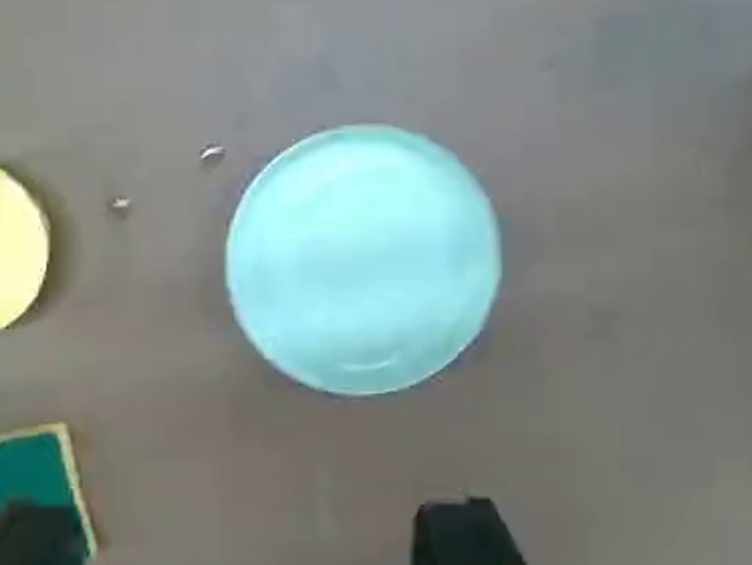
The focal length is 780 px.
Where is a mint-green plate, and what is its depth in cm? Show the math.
Position in the image: (361, 251)
Edge pixels: (226, 260), (498, 260)
Size in the image = 498 - 226 = 272 px
Real size ~ 18.5 cm
Distance = focal length * real size / size in the image = 780 * 18.5 / 272 = 53.1 cm
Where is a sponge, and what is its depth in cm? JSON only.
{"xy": [21, 465], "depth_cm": 55.8}
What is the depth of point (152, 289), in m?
0.552
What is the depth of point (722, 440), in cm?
56.7
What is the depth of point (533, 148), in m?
0.533
